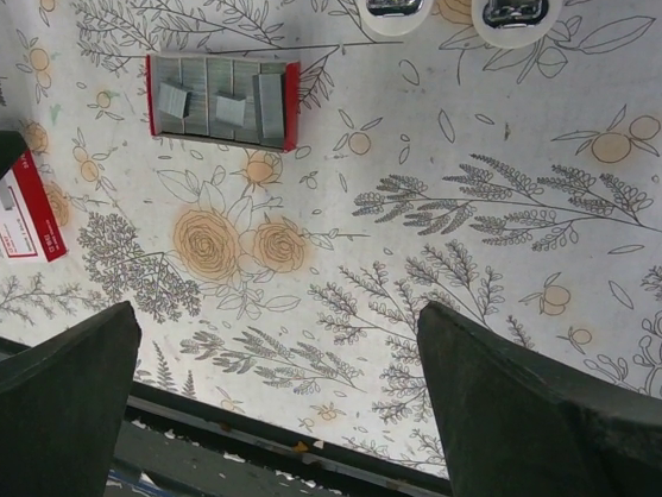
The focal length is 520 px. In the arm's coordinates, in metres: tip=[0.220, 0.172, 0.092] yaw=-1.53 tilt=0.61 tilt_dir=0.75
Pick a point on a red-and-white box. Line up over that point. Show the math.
Red-and-white box: pixel (20, 213)
Spot straight below the gripper: (364, 214)
Offset right in the picture ≈ -0.195 m
Offset up in the picture ≈ -0.021 m
Picture right, in the arm's axes = (cos(yaw), sin(yaw)) = (cos(-1.53), sin(-1.53)) = (0.041, -0.999)
Picture up, in the arm's axes = (-sin(yaw), cos(yaw)) = (0.999, 0.041)
Move = offset right × picture right + offset up × picture up = -0.195 × (0.041, -0.999) + (-0.021) × (0.999, 0.041) = (-0.029, 0.194) m
New position = tip + move = (0.220, 0.172) + (-0.029, 0.194) = (0.191, 0.366) m
Length of the move = √((-0.029)² + 0.194²) = 0.196 m
Lined up to begin with (within 0.02 m)? 0.196 ≥ 0.02, so no
